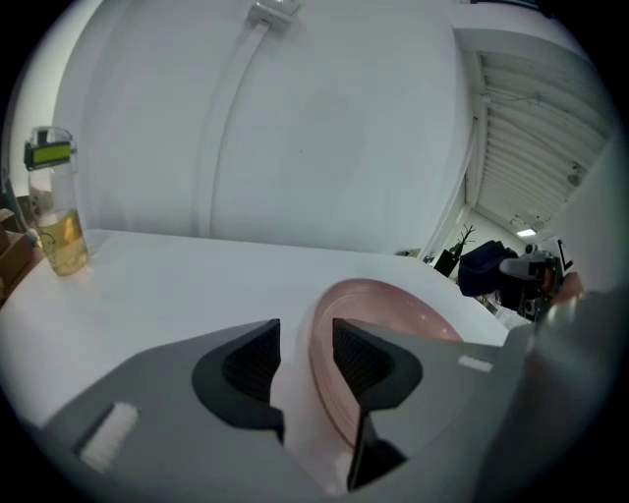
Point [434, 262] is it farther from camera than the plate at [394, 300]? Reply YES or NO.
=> YES
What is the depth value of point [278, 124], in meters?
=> around 0.250 meters
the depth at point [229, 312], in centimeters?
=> around 15.1 centimeters
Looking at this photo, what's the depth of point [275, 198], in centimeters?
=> around 33.8 centimeters
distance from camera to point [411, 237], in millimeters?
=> around 902 millimeters
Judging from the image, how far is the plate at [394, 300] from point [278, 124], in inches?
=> around 15.0 inches
